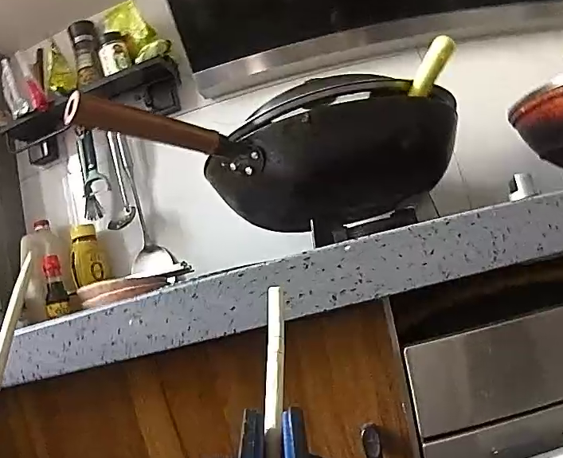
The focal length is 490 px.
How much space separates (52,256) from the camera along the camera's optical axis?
0.854 m

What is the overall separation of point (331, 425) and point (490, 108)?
809 millimetres

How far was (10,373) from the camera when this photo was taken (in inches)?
14.35

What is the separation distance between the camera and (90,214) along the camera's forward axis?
3.155 ft

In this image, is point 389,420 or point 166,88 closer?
point 389,420

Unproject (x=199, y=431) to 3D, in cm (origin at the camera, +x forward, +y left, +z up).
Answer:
(36.4, 6.6, -16.0)

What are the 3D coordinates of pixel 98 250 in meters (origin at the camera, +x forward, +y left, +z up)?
(0.950, 0.371, -0.036)

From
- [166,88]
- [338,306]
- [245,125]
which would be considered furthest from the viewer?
[166,88]

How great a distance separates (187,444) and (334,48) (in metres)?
0.797

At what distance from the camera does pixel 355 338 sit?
35.6 cm

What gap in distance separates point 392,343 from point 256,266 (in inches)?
4.60

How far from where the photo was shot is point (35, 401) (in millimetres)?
387

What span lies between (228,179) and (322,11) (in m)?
0.488

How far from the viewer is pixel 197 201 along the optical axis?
982mm

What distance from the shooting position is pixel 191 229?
978 mm

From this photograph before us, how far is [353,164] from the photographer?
1.825 ft

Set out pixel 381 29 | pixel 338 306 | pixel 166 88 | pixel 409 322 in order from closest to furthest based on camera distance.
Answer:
pixel 338 306 < pixel 409 322 < pixel 381 29 < pixel 166 88

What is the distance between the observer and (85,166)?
954mm

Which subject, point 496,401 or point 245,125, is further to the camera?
point 245,125

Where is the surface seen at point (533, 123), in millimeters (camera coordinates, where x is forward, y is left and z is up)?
(656, -374, 169)

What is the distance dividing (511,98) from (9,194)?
111.0 centimetres

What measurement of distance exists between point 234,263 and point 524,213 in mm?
698

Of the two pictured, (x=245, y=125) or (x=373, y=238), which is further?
(x=245, y=125)
